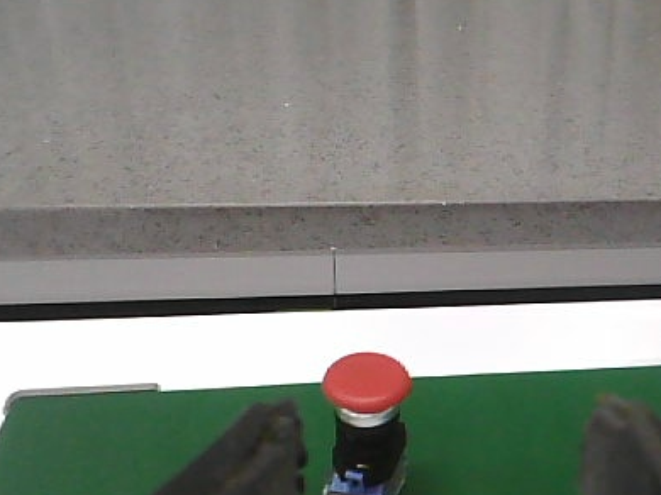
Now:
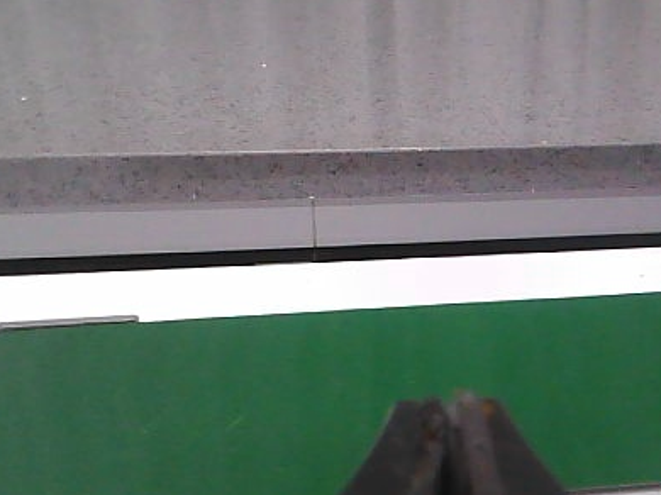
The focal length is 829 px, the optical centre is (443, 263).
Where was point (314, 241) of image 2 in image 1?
[334, 289]
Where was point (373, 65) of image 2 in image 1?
[397, 104]
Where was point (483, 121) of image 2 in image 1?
[508, 170]
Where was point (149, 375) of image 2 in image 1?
[170, 453]
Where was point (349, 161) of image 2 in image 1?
[372, 214]
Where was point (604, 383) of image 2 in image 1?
hidden
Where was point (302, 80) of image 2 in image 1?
[325, 121]
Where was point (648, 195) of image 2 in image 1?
out of view
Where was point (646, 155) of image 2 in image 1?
out of view
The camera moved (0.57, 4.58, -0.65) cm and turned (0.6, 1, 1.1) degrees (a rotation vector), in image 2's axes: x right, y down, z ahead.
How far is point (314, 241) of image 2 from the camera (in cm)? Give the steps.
Match in image 1: (334, 289)
Lens distortion: small
With the camera's turn undone = (334, 289) rotated by (-0.6, -1, -1.1) degrees = (320, 300)
Parallax in y = 300 - 241 = 59 px
Pixels from centre = 300 - 263 = 37 px
Depth = (focal length * move down - pixels from centre * move ahead) / parallax = (829 * 4.58 - 37 * (-0.65)) / 59 = (3796.82 - (-24.05)) / 59 = 3820.87 / 59 = 64.8 cm
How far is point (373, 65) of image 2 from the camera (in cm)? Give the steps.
Match in image 1: (397, 104)
Lens distortion: small
With the camera's turn undone = (397, 104) rotated by (-0.6, -1, -1.1) degrees = (380, 114)
Parallax in y = 114 - 65 = 49 px
Pixels from centre = 114 - 263 = -149 px
Depth = (focal length * move down - pixels from centre * move ahead) / parallax = (829 * 4.58 - (-149) * (-0.65)) / 49 = (3796.82 - 96.85) / 49 = 3699.97 / 49 = 75.5 cm
